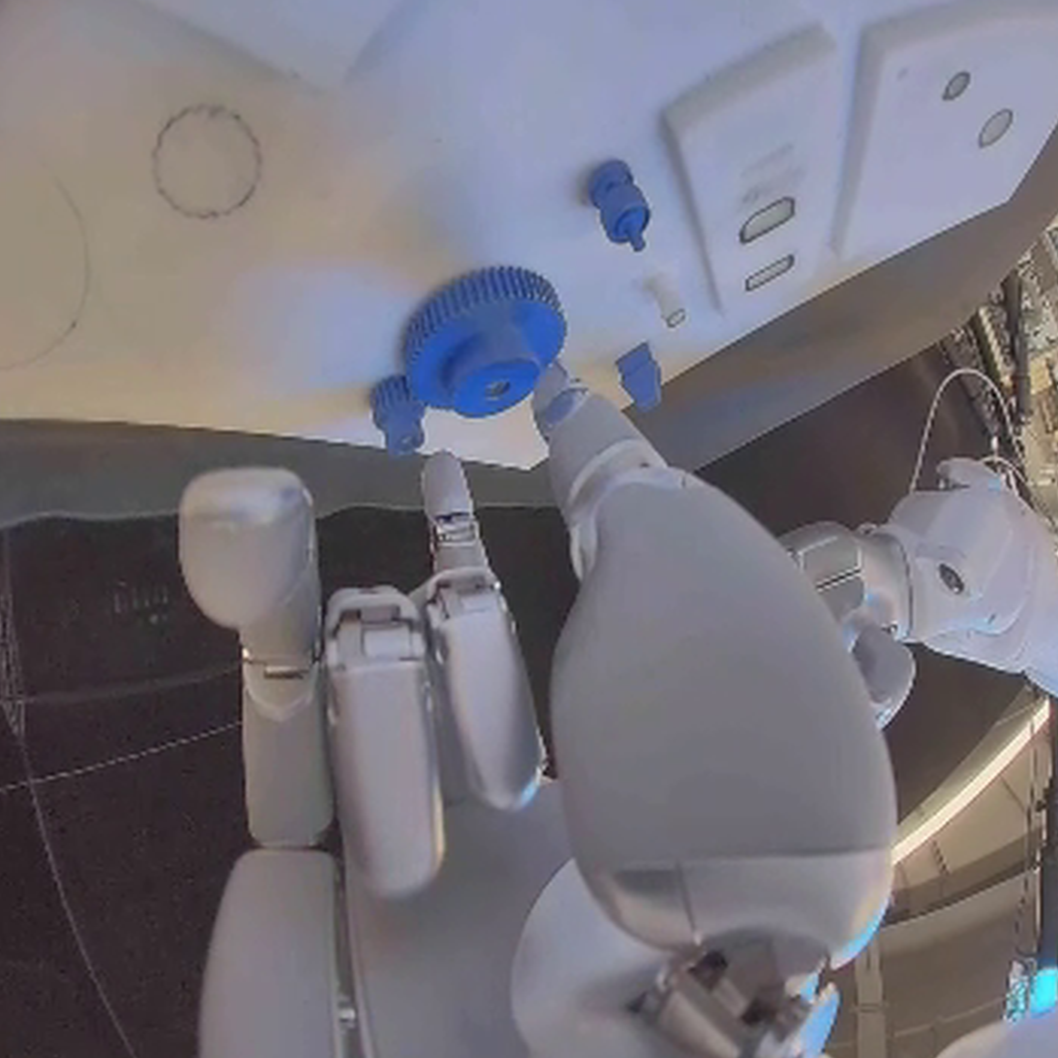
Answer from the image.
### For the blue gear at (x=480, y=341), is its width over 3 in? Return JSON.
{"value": false}

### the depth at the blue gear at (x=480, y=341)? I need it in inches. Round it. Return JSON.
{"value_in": 5}

